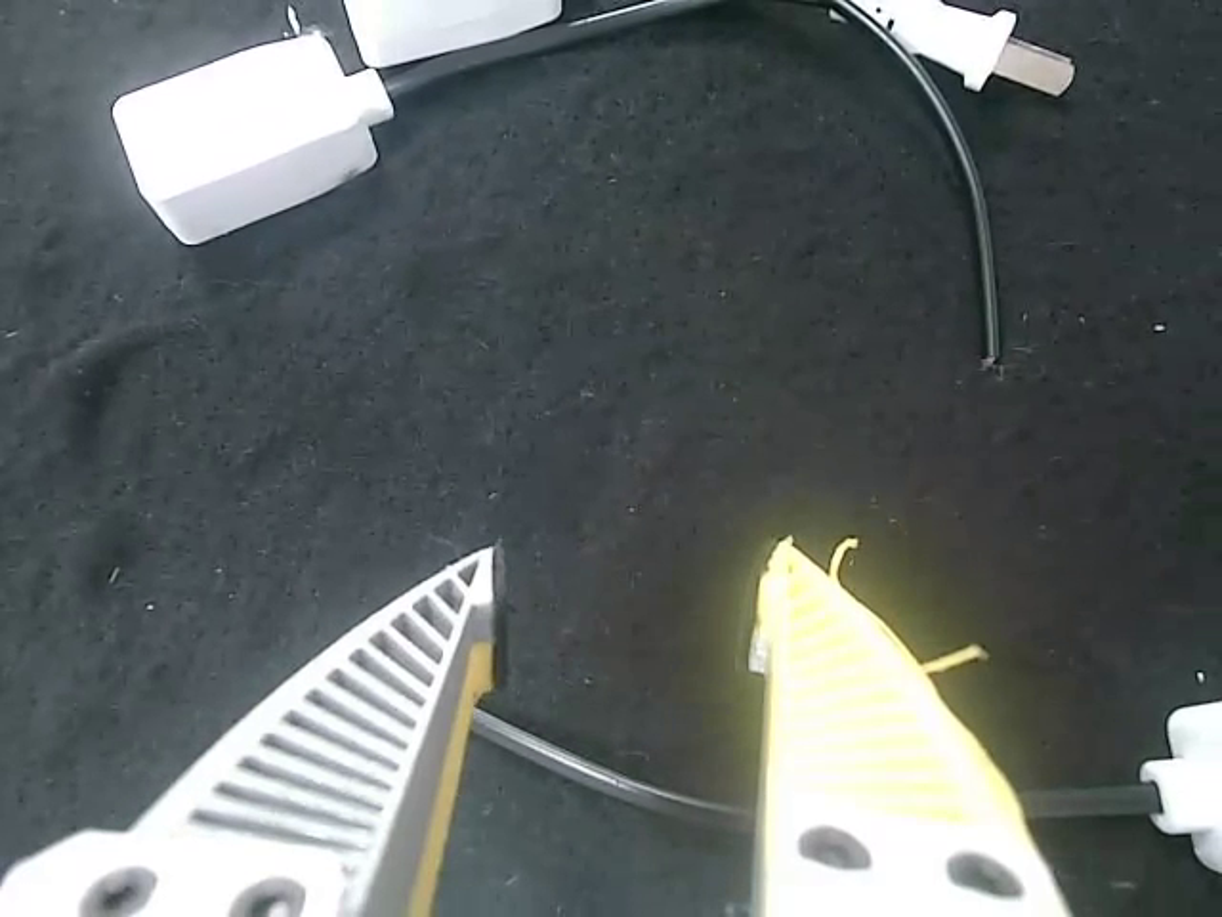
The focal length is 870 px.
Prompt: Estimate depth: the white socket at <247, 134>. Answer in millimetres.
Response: roughly 182 mm

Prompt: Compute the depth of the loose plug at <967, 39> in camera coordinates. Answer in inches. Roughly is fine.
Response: roughly 7 in

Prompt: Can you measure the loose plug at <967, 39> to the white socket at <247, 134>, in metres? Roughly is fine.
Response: roughly 0.15 m

